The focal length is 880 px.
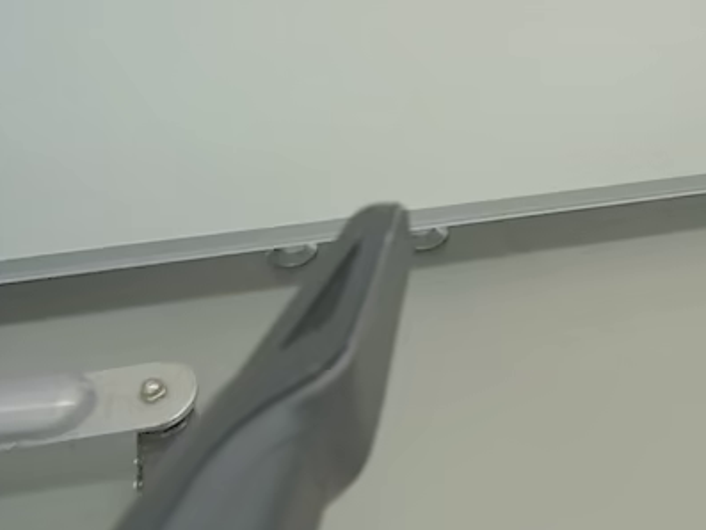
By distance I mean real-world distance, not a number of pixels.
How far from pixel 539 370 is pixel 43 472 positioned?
0.324 meters

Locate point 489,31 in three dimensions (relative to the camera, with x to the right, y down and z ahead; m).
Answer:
(0.084, -0.146, 0.525)

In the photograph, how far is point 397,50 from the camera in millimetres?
531

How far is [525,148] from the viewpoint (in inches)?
23.36

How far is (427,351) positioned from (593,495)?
0.521 ft

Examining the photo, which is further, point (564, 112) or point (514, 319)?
point (514, 319)

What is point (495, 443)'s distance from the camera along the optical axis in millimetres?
578

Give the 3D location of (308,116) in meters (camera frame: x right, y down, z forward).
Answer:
(-0.026, -0.095, 0.562)

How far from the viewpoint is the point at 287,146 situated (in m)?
0.578

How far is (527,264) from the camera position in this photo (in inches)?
27.04

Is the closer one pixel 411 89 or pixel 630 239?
pixel 411 89

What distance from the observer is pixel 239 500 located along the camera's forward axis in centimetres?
7.7

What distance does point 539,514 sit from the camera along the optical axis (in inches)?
21.28

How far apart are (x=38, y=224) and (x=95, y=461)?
6.09 inches

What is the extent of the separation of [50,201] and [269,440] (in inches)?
21.58

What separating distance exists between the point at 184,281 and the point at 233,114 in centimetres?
19.5

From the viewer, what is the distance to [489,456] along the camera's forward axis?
0.573m

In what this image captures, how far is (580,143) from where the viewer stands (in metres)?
0.592

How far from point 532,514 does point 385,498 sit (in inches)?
3.63

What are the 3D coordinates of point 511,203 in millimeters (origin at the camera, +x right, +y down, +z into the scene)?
(116, -45, 627)
